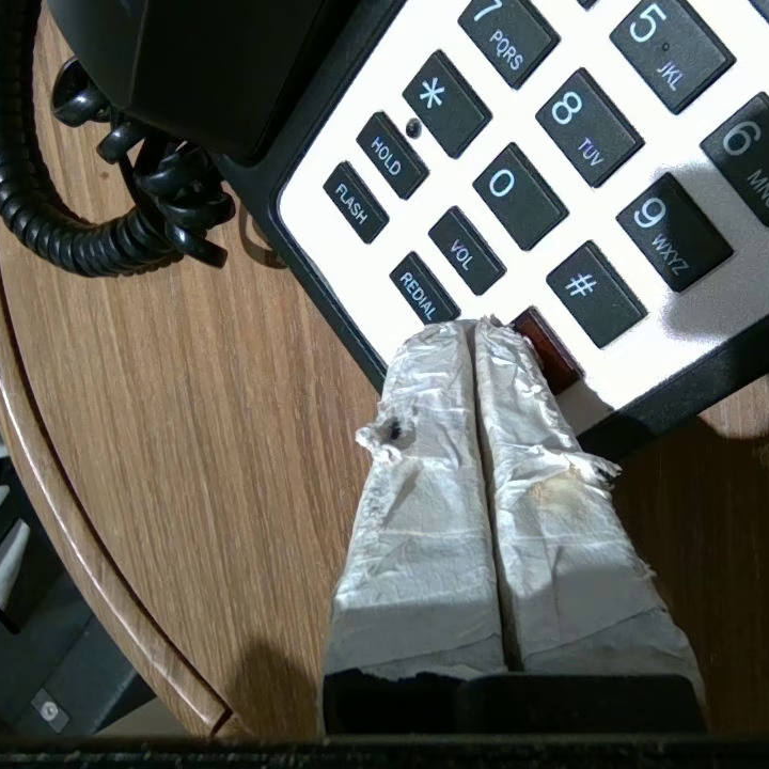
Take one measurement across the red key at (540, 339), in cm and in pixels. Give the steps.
Real size ≈ 1.5 cm
Opposite edges: (523, 312), (571, 387)
Size in the image = sqrt((571 - 523)^2 + (387 - 312)^2) = 89 px
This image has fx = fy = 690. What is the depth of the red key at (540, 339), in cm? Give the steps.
Distance from the camera = focal length * real size / size in the image = 690 * 1.5 / 89 = 11.6 cm
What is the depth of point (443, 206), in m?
0.12
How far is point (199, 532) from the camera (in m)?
0.24
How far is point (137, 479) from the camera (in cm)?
24.8
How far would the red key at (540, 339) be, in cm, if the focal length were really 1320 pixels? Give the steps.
Distance from the camera = focal length * real size / size in the image = 1320 * 1.5 / 89 = 22.2 cm
